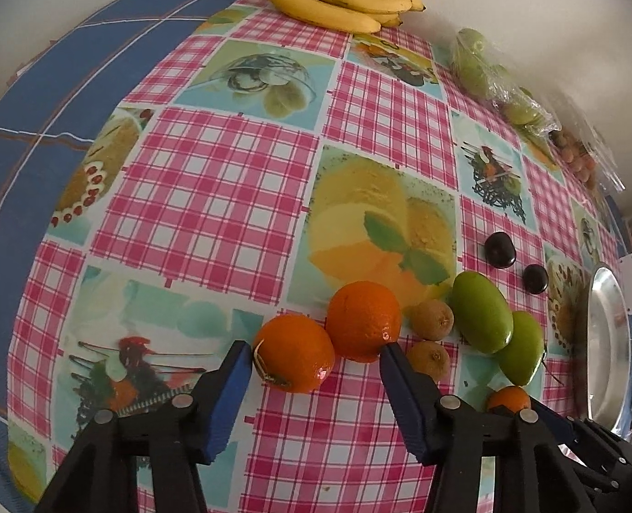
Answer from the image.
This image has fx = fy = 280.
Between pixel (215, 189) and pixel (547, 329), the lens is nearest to pixel (215, 189).
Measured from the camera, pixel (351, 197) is 0.180 metres away.
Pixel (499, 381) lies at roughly 0.162 metres from the camera.
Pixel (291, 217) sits 0.165 metres from the camera.
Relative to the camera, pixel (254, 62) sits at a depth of 0.208 metres.
